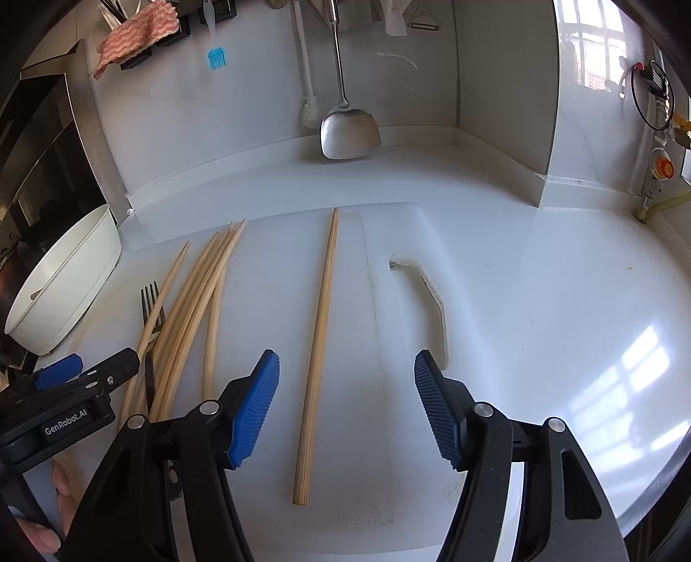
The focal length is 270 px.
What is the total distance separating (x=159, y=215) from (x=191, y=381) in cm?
39.5

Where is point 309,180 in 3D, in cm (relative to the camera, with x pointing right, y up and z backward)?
(-5.3, 16.2, -35.0)

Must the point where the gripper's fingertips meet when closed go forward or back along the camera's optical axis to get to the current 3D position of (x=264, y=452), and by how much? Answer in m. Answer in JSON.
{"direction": "back", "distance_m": 0.018}

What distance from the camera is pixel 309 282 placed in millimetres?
188

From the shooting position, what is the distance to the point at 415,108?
1.313ft

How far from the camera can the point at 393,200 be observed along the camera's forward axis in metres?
0.28

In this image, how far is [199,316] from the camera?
6.58 inches

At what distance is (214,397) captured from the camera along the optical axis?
13.1cm

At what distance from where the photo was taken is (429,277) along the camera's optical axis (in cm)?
18.1

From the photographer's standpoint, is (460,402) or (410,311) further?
(410,311)

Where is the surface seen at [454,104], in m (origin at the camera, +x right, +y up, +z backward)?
(0.211, 0.372, -0.390)

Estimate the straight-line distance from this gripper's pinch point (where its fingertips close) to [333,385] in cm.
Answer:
1.4

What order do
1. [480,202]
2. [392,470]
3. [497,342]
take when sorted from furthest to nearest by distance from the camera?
[480,202] > [497,342] > [392,470]

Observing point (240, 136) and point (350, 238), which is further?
point (240, 136)

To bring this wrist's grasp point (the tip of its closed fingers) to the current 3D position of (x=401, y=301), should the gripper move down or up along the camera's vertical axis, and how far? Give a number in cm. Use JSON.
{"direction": "up", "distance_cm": 3.2}

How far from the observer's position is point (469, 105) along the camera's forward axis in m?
0.36

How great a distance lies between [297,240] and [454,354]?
0.523 feet

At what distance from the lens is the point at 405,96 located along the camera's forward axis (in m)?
0.38

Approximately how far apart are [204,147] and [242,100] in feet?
0.40

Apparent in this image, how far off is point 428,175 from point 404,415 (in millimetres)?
318

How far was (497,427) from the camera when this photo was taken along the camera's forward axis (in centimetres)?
6.2

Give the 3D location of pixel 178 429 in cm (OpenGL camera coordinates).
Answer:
(-5.6, -4.4, -6.6)

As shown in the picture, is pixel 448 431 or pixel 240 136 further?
pixel 240 136

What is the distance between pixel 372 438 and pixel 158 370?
140mm

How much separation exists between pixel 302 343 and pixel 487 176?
355 mm

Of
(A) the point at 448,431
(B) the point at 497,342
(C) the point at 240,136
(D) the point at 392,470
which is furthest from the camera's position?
(C) the point at 240,136

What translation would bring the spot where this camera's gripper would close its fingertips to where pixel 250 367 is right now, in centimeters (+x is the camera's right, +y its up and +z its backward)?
(-5.8, -0.6, -1.6)
